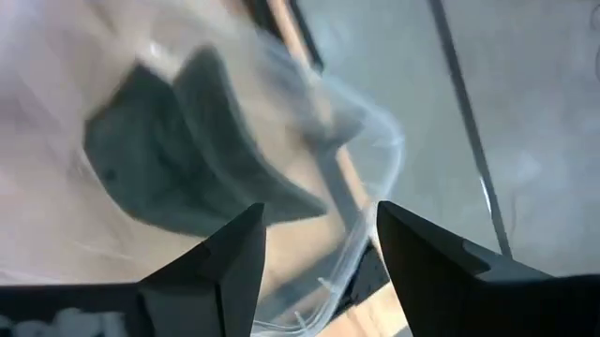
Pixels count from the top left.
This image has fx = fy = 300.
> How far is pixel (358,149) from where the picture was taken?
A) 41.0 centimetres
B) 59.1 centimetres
A
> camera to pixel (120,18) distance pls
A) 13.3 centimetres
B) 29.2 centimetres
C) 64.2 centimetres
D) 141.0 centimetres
B
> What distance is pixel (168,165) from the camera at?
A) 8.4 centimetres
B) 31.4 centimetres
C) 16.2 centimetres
B
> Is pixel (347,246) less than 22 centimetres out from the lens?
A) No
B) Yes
A
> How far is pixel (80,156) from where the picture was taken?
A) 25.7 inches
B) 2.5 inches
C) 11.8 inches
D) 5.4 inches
C
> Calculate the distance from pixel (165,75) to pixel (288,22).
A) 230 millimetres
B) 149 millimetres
B
